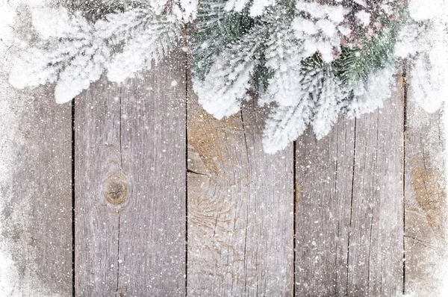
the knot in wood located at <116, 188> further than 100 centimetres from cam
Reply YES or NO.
NO

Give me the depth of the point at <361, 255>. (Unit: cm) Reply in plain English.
About 55.7 centimetres from the camera.

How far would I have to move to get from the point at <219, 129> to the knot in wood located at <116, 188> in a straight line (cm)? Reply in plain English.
Approximately 10.8 centimetres.

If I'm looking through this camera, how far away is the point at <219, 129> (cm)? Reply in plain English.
54.8 centimetres, roughly.

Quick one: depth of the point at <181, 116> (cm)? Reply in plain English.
It's 54.6 centimetres away.

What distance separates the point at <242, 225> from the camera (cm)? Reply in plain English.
Around 55.3 centimetres.

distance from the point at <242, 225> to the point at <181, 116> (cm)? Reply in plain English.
Roughly 11.5 centimetres in a straight line.

